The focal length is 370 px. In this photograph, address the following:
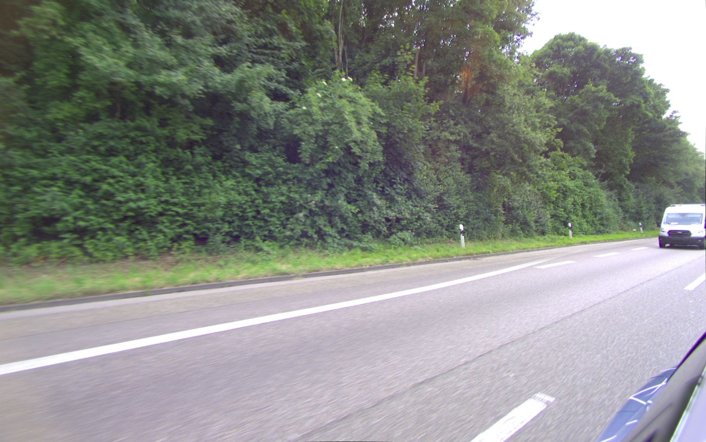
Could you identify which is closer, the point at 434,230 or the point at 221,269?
the point at 221,269

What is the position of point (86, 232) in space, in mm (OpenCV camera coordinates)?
(-6441, 385, 8970)

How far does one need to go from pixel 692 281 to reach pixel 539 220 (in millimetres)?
16840

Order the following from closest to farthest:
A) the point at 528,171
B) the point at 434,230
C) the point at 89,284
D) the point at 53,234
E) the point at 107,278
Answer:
1. the point at 89,284
2. the point at 107,278
3. the point at 53,234
4. the point at 434,230
5. the point at 528,171

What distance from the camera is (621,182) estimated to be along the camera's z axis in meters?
42.3

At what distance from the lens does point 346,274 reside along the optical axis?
9.73 metres

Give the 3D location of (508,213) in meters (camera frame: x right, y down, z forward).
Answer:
(10.15, -0.22, 23.12)

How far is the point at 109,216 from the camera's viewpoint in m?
9.25

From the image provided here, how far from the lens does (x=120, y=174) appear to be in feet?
30.1

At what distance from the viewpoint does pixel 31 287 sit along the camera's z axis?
6413 mm

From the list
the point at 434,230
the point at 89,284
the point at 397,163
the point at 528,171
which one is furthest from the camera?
the point at 528,171

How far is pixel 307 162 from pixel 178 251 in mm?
5772

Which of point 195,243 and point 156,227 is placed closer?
point 156,227

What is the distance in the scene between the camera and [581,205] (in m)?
28.8

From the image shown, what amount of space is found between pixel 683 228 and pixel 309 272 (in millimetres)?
22400

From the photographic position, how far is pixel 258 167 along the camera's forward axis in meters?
12.1

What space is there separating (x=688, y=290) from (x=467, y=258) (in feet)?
22.5

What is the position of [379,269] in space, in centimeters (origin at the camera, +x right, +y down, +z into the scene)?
(93, 150, 1079)

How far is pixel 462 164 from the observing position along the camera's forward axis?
24139mm

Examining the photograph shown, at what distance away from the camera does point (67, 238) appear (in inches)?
335

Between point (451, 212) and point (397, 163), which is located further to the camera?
point (451, 212)

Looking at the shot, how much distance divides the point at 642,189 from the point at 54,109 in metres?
55.0

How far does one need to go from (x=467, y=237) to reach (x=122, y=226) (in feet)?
50.4
